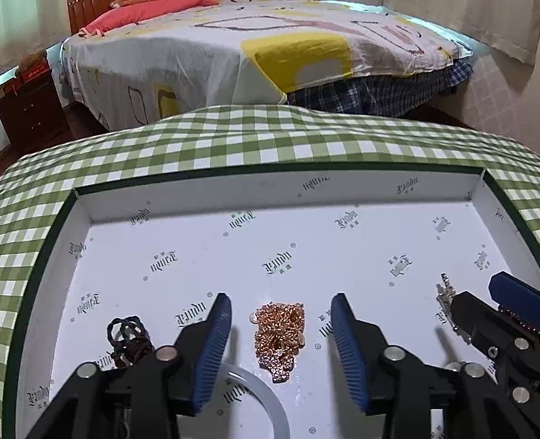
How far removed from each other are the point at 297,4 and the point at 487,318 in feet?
5.25

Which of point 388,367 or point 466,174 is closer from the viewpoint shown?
point 388,367

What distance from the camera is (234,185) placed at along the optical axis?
0.591 feet

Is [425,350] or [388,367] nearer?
[388,367]

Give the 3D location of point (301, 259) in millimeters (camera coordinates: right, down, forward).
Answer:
(19, 24, 165)

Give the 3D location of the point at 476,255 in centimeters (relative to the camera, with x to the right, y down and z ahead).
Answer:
(15.2, 2.5, 16.1)

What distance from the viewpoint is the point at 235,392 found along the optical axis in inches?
4.43

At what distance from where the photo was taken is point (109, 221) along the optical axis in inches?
7.41

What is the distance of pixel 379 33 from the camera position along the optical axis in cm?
63.4

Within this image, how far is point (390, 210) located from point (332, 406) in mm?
141

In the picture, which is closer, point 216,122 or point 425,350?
point 425,350

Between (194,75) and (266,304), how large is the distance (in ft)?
1.24

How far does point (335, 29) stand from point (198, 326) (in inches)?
23.14

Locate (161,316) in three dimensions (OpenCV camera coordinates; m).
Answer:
(-0.062, 0.053, 0.140)

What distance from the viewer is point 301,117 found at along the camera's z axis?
32.0 centimetres

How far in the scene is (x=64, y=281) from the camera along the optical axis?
14.5cm

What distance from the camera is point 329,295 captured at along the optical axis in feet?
0.49

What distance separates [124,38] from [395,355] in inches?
31.47

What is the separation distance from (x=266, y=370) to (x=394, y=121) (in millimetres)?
347

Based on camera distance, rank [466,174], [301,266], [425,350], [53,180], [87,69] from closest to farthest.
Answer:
[425,350]
[301,266]
[466,174]
[53,180]
[87,69]

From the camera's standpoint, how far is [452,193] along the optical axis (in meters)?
0.20

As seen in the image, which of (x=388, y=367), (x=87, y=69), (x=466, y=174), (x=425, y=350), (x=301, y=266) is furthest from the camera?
(x=87, y=69)

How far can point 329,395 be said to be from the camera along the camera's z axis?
0.11 meters
